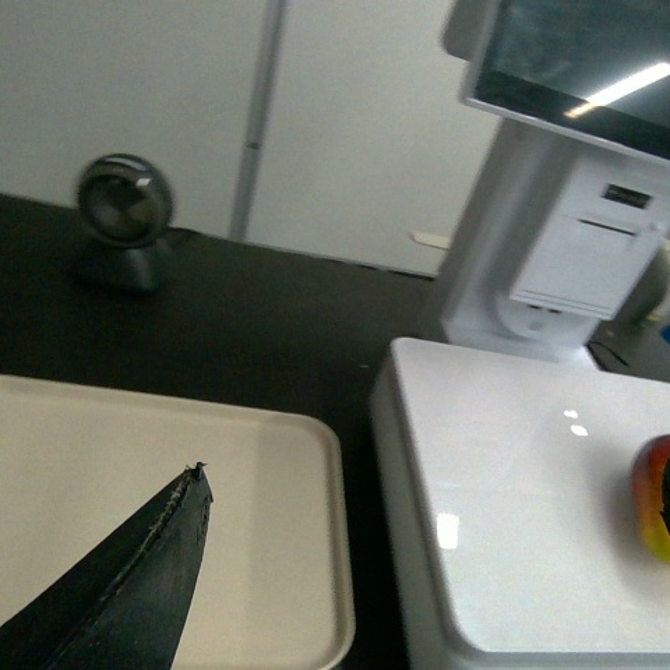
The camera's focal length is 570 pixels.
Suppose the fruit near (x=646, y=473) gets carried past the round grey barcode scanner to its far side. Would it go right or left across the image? left
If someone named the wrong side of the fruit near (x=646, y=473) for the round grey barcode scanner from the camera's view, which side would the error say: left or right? right
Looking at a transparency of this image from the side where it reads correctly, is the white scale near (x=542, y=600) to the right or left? right
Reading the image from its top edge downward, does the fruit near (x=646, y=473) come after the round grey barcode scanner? yes
